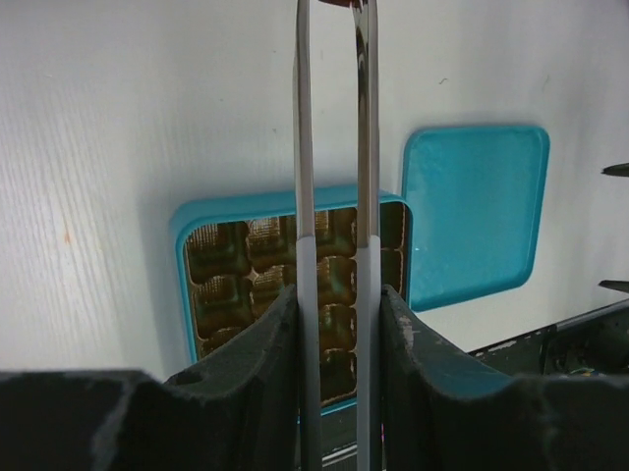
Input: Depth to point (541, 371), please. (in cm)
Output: The range from the camera to point (541, 371) is 56.5 cm.
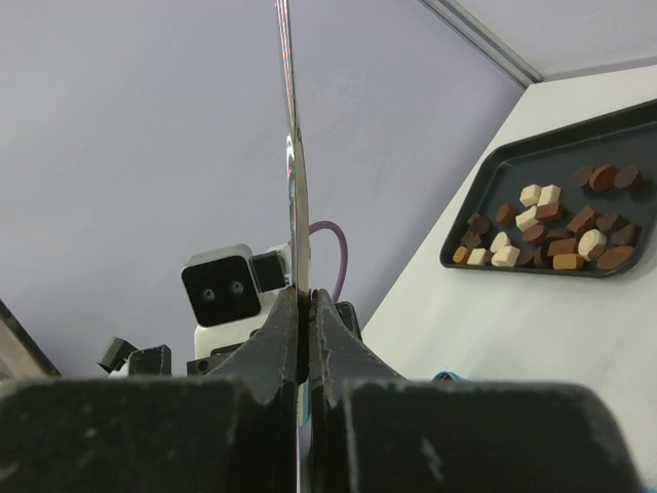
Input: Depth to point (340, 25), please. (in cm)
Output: The range from the camera to point (340, 25) is 79.7 cm.
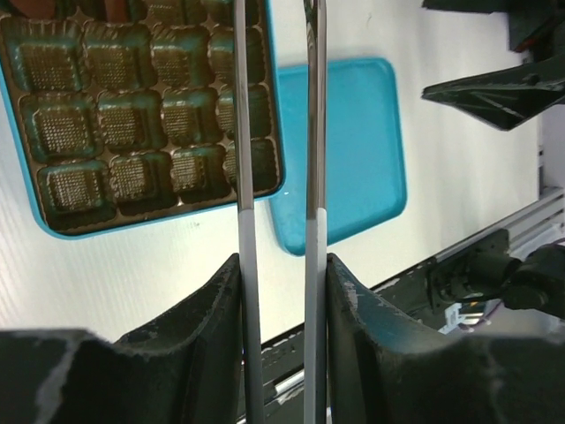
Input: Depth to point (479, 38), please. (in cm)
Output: The range from the camera to point (479, 38) is 51.7 cm.
